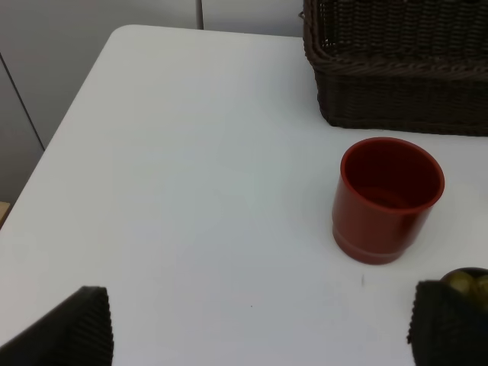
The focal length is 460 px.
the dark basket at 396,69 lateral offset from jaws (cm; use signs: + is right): 13.7
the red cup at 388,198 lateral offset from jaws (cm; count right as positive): 13.0
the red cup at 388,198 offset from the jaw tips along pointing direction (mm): 292
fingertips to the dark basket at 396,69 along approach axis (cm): 33.8
